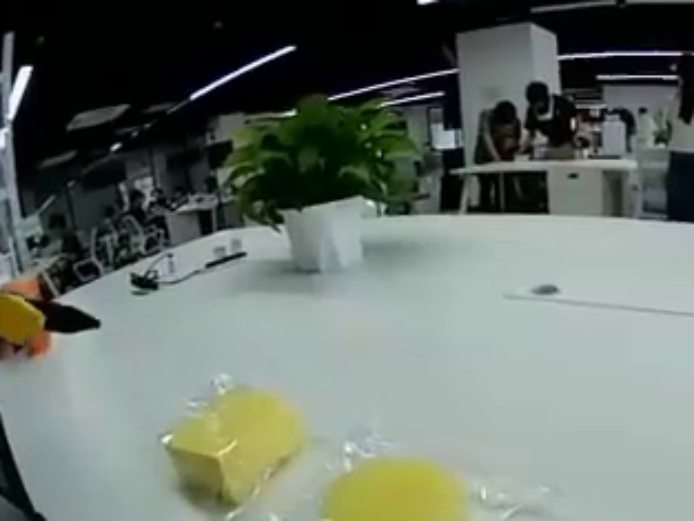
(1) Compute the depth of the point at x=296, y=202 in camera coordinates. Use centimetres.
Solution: about 85.5 cm
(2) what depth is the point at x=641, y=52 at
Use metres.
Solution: about 4.822 m
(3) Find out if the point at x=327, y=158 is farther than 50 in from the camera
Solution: no
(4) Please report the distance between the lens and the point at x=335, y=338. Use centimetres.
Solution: about 55.6 cm
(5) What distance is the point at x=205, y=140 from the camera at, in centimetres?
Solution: about 658.0 cm
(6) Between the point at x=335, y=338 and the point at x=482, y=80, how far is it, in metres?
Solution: about 5.690 m
